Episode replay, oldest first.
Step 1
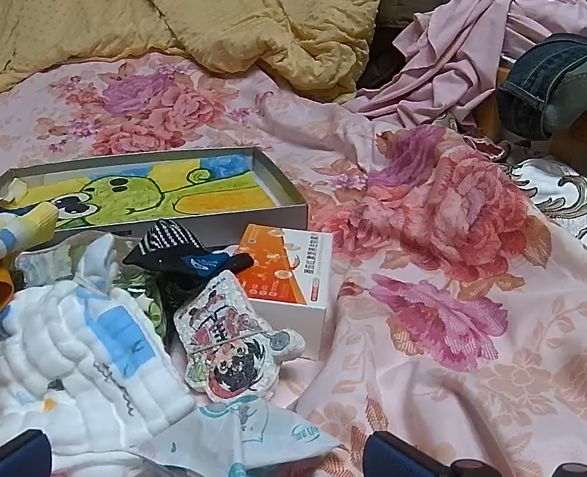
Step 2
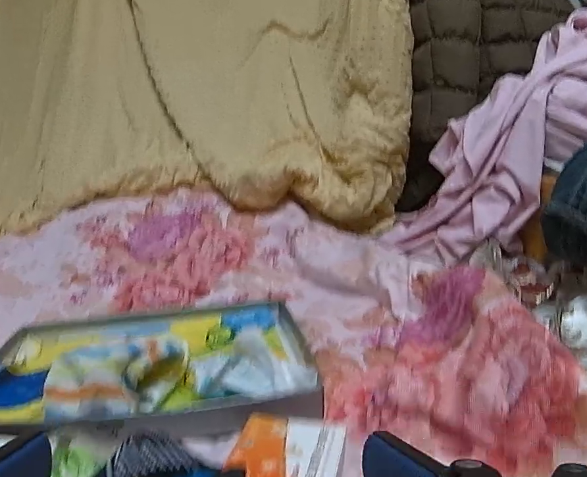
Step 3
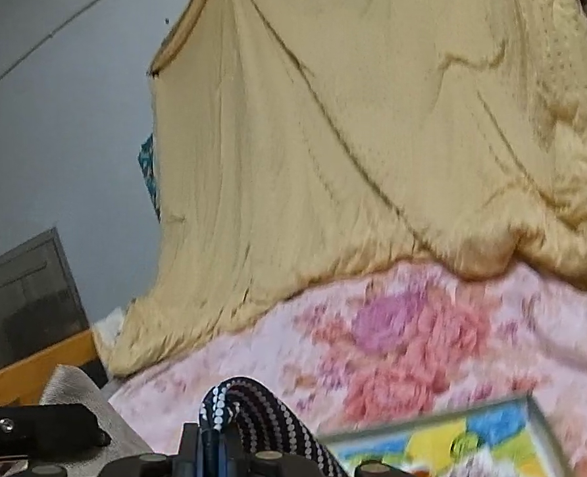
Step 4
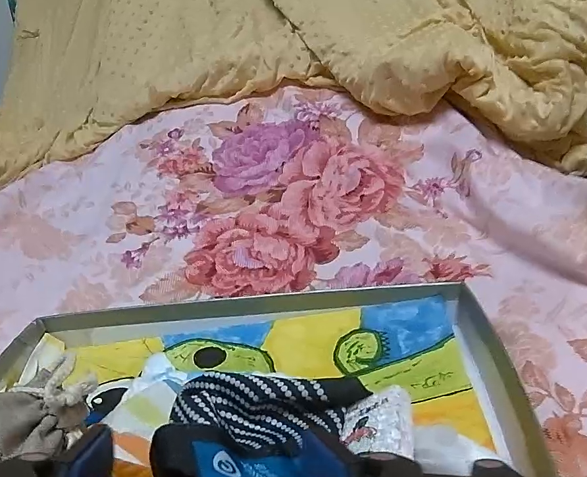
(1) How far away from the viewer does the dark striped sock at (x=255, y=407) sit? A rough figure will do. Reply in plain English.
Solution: Approximately 17 centimetres.
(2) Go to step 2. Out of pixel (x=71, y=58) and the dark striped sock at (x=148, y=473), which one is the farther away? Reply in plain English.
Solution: That's pixel (x=71, y=58).
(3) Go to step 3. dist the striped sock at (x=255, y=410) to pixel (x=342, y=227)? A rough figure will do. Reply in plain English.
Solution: 80 centimetres or so.
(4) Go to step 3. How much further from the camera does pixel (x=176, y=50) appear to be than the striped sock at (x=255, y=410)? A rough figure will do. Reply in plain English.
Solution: by 126 centimetres
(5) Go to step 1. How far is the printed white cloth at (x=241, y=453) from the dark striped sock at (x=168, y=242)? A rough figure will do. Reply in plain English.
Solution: I get 19 centimetres.
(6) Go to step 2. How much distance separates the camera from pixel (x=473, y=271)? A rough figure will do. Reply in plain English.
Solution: The depth is 45 centimetres.
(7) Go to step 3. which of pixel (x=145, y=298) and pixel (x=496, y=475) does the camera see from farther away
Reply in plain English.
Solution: Pixel (x=145, y=298) is further away.
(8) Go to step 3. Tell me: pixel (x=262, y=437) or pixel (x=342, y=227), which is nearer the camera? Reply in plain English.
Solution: It looks like pixel (x=262, y=437) is nearer.
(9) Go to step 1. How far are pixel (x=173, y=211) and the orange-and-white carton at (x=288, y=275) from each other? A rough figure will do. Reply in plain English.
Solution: ~23 centimetres
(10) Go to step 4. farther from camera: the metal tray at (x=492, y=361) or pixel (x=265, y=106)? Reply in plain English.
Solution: Probably pixel (x=265, y=106).
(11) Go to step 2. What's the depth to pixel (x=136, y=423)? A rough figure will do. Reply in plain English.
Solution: Estimated at 36 centimetres.
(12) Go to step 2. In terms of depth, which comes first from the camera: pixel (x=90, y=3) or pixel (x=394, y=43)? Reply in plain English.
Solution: Pretty sure it's pixel (x=394, y=43).
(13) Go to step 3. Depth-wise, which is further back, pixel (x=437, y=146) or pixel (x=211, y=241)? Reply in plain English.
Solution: It would be pixel (x=211, y=241).
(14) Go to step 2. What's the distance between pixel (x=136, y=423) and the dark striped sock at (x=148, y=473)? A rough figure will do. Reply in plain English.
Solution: That's roughly 12 centimetres.
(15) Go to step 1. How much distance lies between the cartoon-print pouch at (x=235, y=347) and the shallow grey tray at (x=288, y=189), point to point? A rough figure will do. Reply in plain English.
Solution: Approximately 29 centimetres.
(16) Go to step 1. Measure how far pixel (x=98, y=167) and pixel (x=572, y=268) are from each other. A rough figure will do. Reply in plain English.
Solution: Estimated: 58 centimetres.
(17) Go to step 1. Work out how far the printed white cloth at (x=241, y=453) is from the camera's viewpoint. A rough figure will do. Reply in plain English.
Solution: Depth: 17 centimetres.
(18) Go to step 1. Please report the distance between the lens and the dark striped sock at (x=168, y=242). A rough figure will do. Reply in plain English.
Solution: About 33 centimetres from the camera.
